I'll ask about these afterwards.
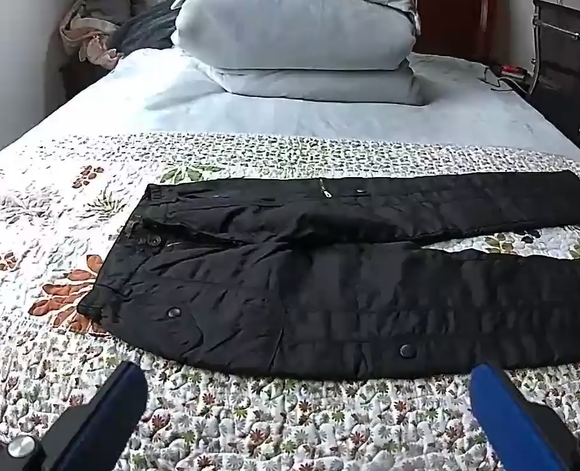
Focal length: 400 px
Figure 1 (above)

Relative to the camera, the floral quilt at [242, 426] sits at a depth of thirty-six centimetres.
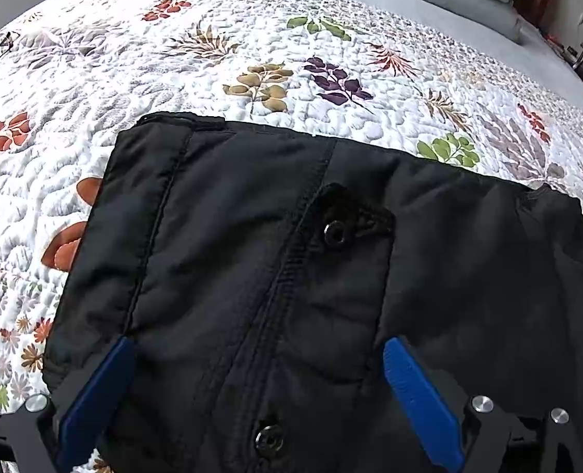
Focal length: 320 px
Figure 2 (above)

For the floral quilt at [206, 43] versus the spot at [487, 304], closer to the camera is the spot at [487, 304].
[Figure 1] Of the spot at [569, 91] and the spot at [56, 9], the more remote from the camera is the spot at [56, 9].
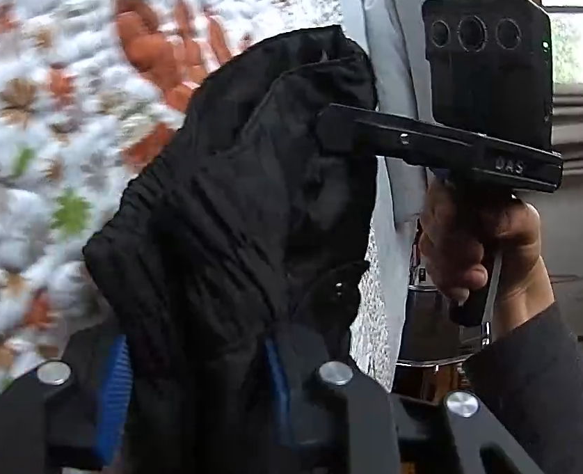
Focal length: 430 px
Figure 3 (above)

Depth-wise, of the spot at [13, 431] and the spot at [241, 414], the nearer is the spot at [13, 431].
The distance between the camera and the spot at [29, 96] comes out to nine centimetres.
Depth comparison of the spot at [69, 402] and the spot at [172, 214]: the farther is the spot at [172, 214].
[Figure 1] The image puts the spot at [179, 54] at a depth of one hundred twenty-eight centimetres.
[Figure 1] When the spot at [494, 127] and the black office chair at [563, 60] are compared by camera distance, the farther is the black office chair at [563, 60].
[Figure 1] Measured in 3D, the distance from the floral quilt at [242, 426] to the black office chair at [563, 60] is one hundred seventy-five centimetres.
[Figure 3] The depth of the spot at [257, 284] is twelve centimetres.
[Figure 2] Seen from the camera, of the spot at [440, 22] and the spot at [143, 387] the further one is the spot at [440, 22].
